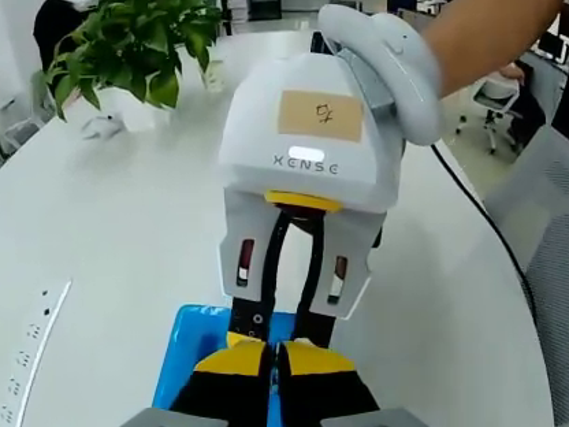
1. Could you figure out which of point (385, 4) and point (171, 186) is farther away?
Point (385, 4)
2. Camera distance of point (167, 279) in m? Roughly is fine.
0.30 m
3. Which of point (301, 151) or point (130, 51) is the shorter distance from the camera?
Point (301, 151)
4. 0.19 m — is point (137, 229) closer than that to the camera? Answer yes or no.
No
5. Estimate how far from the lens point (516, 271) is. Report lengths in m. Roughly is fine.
0.28 m
